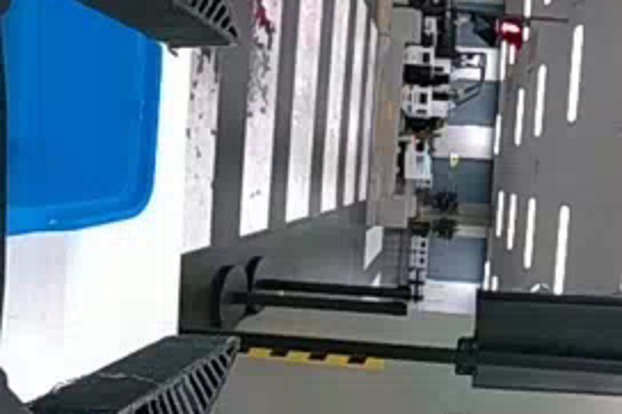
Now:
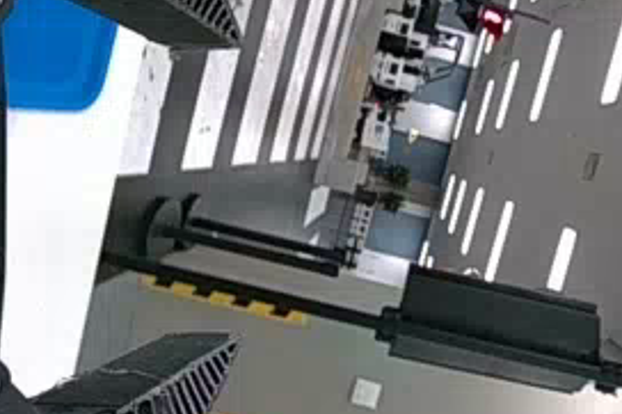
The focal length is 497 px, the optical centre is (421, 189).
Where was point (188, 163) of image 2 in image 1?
[246, 228]
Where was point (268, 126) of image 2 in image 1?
[314, 179]
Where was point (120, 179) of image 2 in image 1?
[184, 256]
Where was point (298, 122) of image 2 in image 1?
[341, 168]
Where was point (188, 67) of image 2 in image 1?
[230, 140]
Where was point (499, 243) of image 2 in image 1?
[562, 253]
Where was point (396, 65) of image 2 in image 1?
[425, 94]
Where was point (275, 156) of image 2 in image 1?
[325, 206]
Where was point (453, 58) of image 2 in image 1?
[479, 75]
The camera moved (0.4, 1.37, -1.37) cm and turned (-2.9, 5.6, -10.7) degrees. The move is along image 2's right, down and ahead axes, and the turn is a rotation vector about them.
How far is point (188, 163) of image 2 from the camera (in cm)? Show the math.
Match in image 1: (246, 228)
Lens distortion: small
With the camera's turn undone = (246, 228) rotated by (2.9, -5.6, 10.7) degrees = (188, 165)
Disparity in y = 165 - 163 = 2 px, too small to triangulate
Estimated depth ≈ 247.3 cm
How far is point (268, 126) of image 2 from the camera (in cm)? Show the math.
Match in image 1: (314, 179)
Lens distortion: small
With the camera's turn undone = (314, 179) rotated by (2.9, -5.6, 10.7) degrees = (268, 128)
Disparity in y = 128 - 126 = 2 px, too small to triangulate
Estimated depth ≈ 373.6 cm
